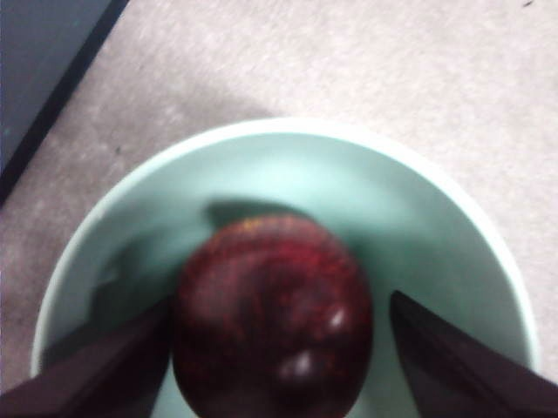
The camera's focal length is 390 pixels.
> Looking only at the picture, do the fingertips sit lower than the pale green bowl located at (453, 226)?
yes
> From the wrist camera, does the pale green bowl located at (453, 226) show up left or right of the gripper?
right
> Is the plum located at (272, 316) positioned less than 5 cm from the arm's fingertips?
yes
